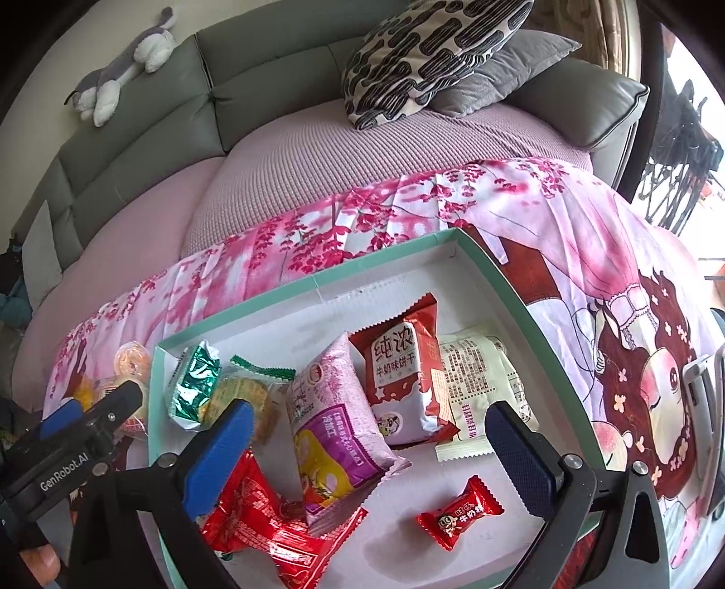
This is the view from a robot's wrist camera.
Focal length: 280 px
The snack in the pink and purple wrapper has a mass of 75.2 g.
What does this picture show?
A gripper is held over a shallow green-rimmed white box of wrapped snacks on a pink patterned cloth, with a sofa behind it.
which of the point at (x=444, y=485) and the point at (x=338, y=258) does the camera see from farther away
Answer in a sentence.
Depth comparison of the point at (x=444, y=485) and the point at (x=338, y=258): the farther is the point at (x=338, y=258).
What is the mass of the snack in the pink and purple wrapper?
75.2 g
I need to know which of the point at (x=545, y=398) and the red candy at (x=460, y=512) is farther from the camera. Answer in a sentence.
Measured from the camera, the farther of the point at (x=545, y=398) and the red candy at (x=460, y=512) is the point at (x=545, y=398).
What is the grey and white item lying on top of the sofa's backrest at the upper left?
It is a plush stuffed animal toy.
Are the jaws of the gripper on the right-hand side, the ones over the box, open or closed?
Open
